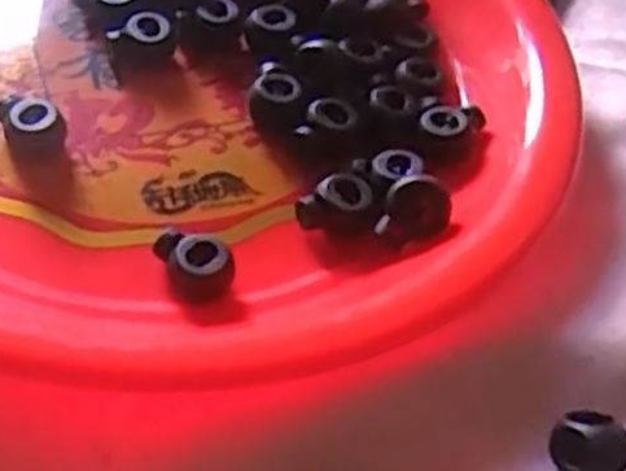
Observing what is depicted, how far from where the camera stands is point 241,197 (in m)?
0.280

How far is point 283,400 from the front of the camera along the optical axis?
22.2 centimetres

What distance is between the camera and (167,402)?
0.701 feet

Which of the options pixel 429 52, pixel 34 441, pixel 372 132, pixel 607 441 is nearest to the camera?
pixel 34 441

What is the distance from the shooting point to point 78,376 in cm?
21.0

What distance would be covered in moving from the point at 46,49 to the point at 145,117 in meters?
0.050

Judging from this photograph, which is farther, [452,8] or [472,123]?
[452,8]

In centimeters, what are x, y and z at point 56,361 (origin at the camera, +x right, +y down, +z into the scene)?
(-5.8, 2.9, 20.9)

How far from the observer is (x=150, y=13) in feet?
0.998

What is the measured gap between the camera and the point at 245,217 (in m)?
0.276

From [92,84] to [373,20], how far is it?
97mm

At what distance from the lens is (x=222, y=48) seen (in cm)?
31.7

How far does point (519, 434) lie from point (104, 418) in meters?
0.104

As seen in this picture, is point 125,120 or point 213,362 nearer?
point 213,362

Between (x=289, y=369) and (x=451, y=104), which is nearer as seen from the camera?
(x=289, y=369)

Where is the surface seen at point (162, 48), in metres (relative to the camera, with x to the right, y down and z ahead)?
(-0.050, -0.062, 0.308)

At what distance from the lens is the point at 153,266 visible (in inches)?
10.11

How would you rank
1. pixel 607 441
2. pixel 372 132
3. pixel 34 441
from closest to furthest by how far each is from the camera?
pixel 34 441, pixel 607 441, pixel 372 132

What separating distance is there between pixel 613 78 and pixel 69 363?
0.224m

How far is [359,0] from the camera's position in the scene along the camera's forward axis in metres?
0.325

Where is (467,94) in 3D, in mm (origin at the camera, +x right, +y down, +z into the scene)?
(49, -46, 314)

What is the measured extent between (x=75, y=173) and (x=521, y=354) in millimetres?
134

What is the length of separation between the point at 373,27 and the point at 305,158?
0.200 feet
